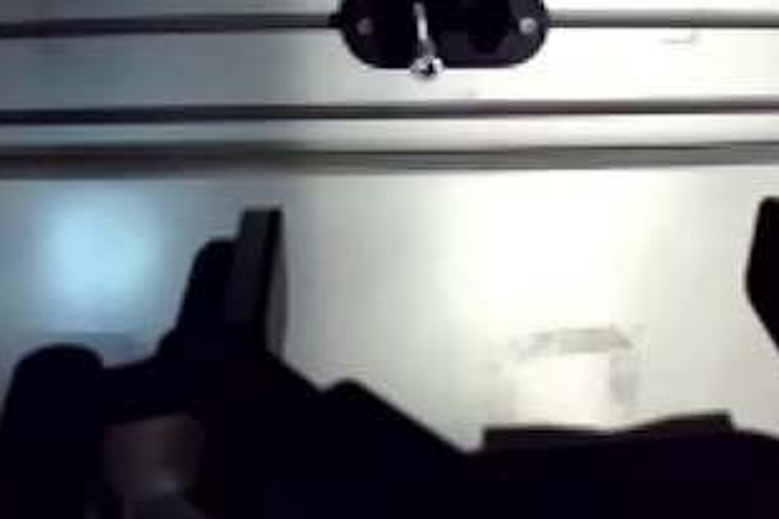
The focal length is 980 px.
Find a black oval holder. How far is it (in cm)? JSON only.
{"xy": [443, 24], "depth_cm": 47.9}
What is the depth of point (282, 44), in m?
0.495
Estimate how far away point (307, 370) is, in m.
0.570
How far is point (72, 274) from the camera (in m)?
0.534
